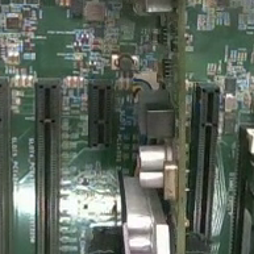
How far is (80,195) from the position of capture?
214mm

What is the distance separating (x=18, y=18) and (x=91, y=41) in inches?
1.15

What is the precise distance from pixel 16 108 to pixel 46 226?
5.1 centimetres

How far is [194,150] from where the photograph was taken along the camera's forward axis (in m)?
0.207

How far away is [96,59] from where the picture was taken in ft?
0.660

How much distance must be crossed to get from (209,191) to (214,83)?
4.3 cm

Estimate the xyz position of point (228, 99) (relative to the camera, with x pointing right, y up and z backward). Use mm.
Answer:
(40, 11, -206)

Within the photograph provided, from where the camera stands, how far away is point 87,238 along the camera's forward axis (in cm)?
21.8

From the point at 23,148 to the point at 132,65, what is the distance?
5.5cm

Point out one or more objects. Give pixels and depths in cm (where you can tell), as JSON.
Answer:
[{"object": "gpu", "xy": [149, 244]}, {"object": "motherboard", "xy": [69, 37], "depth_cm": 19.9}]

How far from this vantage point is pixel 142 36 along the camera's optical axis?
0.200 m

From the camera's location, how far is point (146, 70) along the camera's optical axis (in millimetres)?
203

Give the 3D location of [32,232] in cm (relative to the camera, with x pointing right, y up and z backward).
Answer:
(-3.9, -4.3, -21.7)

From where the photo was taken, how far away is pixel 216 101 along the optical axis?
201 mm

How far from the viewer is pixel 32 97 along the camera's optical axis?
20.4 centimetres
